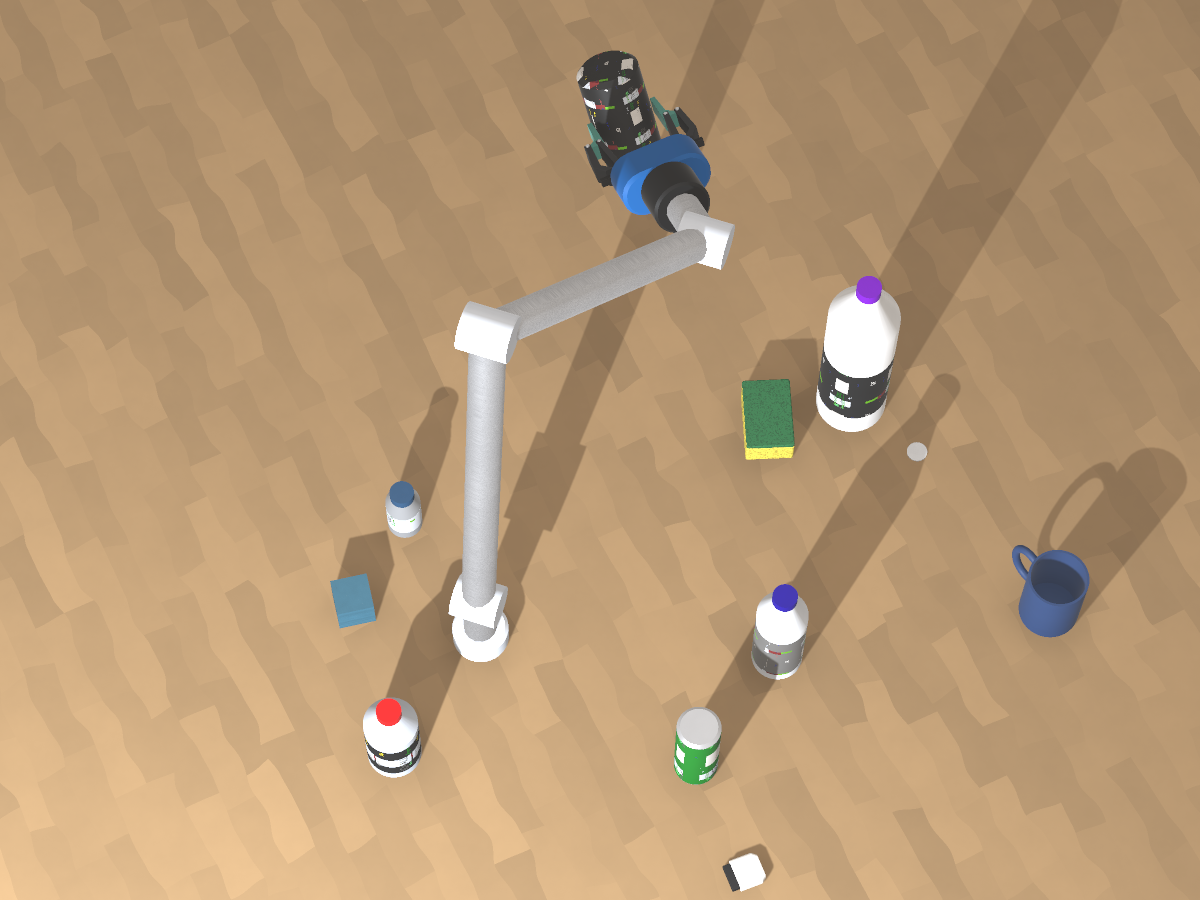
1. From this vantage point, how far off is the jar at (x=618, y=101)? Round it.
4.0 m.
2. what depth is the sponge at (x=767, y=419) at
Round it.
4.3 m.
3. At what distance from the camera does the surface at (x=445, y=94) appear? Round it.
4.5 m.
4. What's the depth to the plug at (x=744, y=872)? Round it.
4.0 m.
